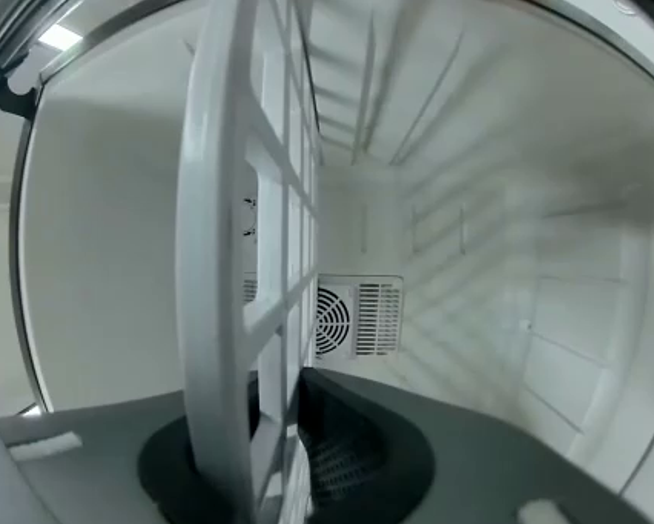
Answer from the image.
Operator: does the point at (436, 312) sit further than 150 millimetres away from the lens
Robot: Yes.
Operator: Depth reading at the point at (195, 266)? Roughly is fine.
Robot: 40 millimetres.
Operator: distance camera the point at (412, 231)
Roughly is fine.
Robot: 263 millimetres.
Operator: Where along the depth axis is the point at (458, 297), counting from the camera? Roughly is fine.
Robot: 265 millimetres.
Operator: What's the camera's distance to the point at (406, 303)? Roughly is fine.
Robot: 269 millimetres.
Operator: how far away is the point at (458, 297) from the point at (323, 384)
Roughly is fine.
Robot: 238 millimetres.
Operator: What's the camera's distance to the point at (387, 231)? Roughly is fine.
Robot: 262 millimetres.
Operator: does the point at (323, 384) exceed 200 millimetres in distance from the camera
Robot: No.
